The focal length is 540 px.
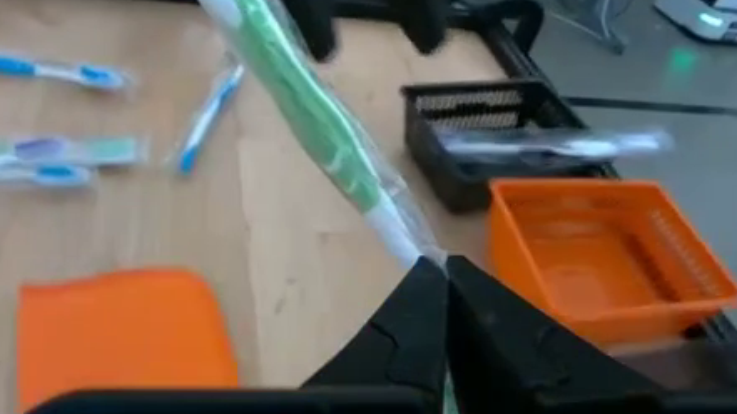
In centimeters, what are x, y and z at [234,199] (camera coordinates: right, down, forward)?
(-9.4, -0.6, 38.5)

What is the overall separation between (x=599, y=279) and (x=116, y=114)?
0.390m

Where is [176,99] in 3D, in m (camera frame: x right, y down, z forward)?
(-0.157, -0.089, 0.444)

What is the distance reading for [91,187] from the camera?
0.364 meters

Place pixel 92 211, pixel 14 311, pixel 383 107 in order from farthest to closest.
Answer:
pixel 383 107, pixel 92 211, pixel 14 311

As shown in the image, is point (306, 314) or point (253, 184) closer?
point (306, 314)

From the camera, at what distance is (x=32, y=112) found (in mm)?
398

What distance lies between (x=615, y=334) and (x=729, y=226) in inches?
77.41

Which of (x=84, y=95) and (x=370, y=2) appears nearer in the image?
(x=84, y=95)

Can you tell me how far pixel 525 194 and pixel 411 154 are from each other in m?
0.110

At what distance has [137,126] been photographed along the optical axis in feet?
1.354

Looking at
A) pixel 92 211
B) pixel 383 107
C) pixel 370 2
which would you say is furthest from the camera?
pixel 370 2

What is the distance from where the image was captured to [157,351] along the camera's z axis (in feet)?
0.973

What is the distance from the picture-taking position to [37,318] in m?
0.296

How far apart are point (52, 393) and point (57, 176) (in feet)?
0.474

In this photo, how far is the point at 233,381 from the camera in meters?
0.294

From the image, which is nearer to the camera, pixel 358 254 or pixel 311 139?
pixel 311 139

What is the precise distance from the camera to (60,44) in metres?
0.458

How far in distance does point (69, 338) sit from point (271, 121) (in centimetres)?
22.6

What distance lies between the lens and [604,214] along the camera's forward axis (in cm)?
42.1

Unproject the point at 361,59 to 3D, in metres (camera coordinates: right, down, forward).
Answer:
(-0.006, -0.152, 0.549)

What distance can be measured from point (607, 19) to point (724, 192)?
1.273 metres

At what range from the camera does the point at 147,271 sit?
0.329 metres
